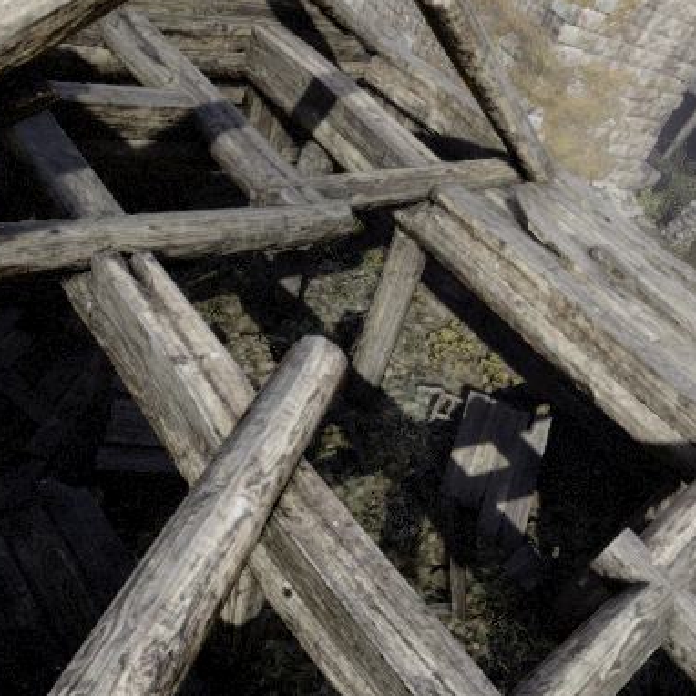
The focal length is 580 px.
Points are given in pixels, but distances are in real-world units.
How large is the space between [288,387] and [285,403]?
0.16m

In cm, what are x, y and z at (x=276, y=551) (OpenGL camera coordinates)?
(-42, -126, -362)

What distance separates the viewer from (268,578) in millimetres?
3713

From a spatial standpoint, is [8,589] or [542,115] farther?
[542,115]

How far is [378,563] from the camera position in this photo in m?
3.38

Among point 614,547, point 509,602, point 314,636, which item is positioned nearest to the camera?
point 314,636

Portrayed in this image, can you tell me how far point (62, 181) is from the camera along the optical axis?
17.5 ft

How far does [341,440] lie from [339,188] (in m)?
4.59

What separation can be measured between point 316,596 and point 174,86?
6227mm

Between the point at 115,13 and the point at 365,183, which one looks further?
the point at 115,13

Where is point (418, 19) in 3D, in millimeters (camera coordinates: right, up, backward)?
(2205, 9575, -17749)

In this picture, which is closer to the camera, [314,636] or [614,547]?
[314,636]

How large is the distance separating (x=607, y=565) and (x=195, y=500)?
9.06ft

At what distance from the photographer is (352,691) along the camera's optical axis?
3297 mm

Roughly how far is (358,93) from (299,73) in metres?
0.89

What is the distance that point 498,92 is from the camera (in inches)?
259

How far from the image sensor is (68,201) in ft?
16.9

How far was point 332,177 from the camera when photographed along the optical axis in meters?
6.65

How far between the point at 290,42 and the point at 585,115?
31.6ft

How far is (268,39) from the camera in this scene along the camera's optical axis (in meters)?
9.24

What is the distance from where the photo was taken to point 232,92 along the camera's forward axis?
33.4ft

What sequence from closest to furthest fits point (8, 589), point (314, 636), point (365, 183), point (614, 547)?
point (314, 636) → point (614, 547) → point (8, 589) → point (365, 183)

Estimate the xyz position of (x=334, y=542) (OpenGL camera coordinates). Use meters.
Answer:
(-0.06, -1.16, -3.44)
